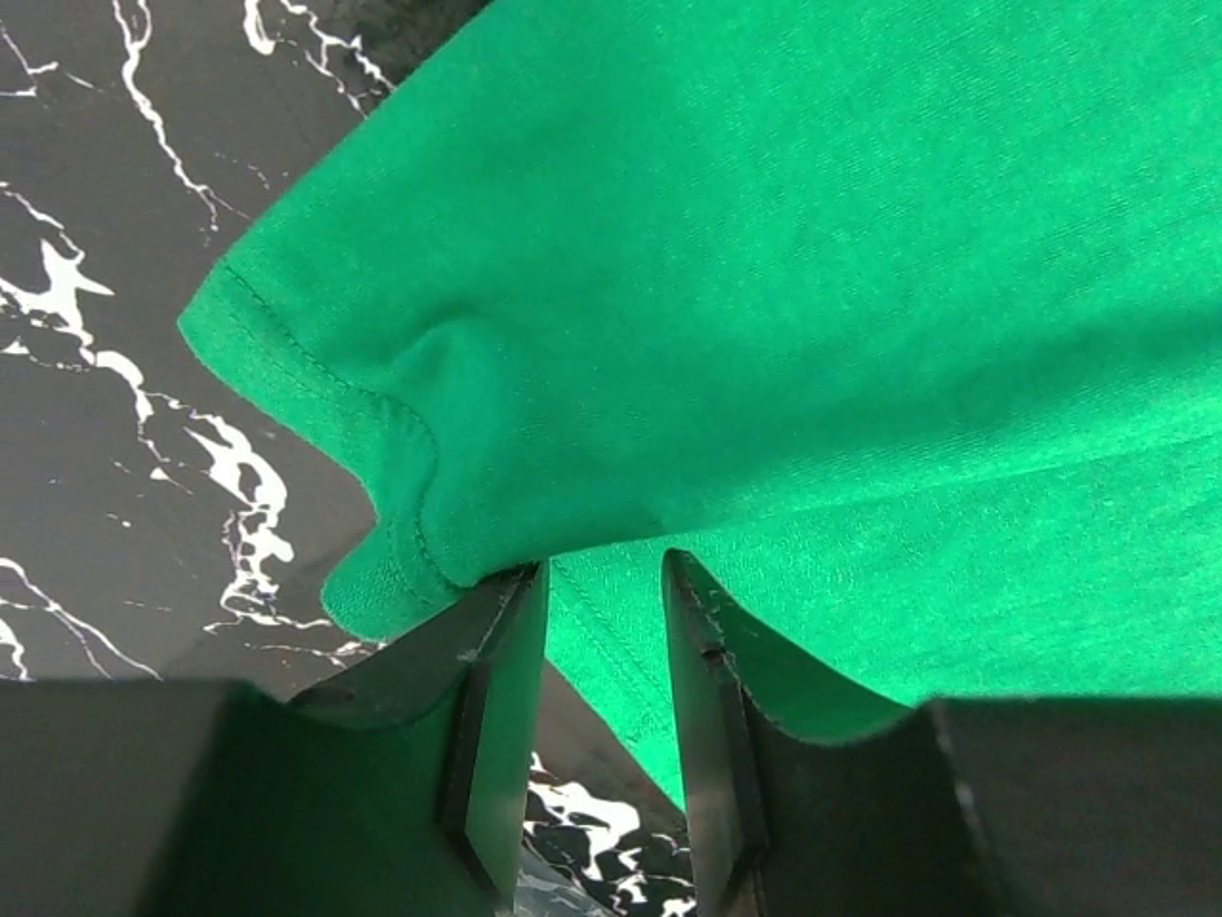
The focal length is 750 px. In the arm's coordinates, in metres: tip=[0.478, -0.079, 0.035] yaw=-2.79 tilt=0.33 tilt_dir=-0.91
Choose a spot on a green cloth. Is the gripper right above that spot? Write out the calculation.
Green cloth: at (829, 297)
Spot straight below the gripper: (606, 551)
Error right in the image ≈ 0.038 m
Error up in the image ≈ 0.051 m
Image right, in the arm's axes = (cos(yaw), sin(yaw)) = (cos(-2.79), sin(-2.79)) = (-0.939, -0.344)
Image up, in the arm's axes = (-sin(yaw), cos(yaw)) = (0.344, -0.939)
Move = error right × image right + error up × image up = 0.038 × (-0.939, -0.344) + 0.051 × (0.344, -0.939) = (-0.018, -0.061) m
Goal = tip + move = (0.478, -0.079) + (-0.018, -0.061) = (0.460, -0.140) m
Length of the move = √((-0.018)² + (-0.061)²) = 0.064 m
Lined up (within 0.02 m)? 0.064 ≥ 0.02, so no
